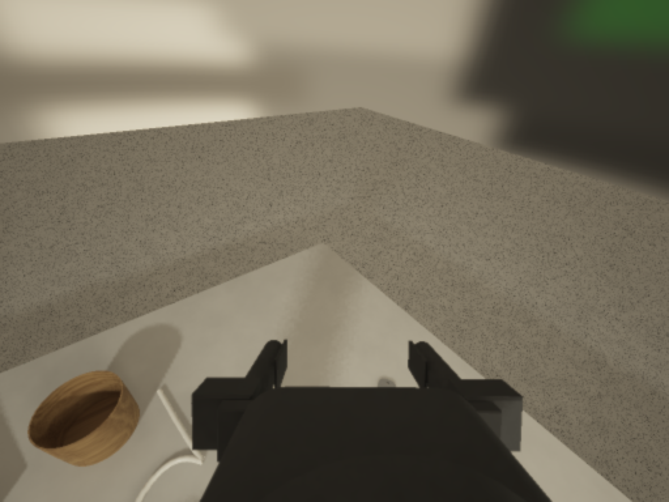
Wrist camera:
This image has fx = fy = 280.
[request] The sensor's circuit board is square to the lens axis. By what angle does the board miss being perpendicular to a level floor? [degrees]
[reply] 38
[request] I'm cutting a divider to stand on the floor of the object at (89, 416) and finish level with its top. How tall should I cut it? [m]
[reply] 0.056
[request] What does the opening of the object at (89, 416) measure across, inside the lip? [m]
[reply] 0.074
